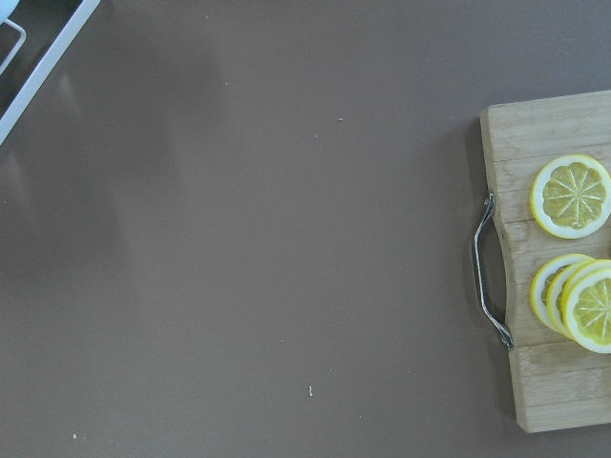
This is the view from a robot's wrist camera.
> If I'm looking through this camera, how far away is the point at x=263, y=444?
~13.5 inches
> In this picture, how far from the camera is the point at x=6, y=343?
~13.6 inches
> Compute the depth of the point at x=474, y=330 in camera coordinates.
~13.3 inches
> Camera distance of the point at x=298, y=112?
~13.3 inches
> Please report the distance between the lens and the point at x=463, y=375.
~13.3 inches
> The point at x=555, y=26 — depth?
~13.0 inches
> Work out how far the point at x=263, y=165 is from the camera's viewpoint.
~13.3 inches
